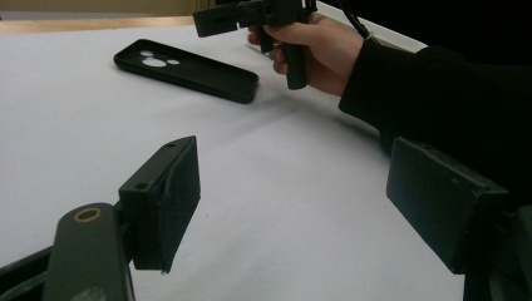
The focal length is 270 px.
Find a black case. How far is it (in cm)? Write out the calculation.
Position in the image: (191, 72)
Endpoints: (122, 51), (255, 89)
Size in pixels = √((255 − 122)² + (89 − 51)²) = 138 px
Actual size ≈ 16.9 cm
Depth = focal length × actual size ÷ size in pixels = 270 × 16.9 ÷ 138 = 33.1 cm
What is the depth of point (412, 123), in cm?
27.6
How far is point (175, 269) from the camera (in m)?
0.157
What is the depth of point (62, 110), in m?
0.235
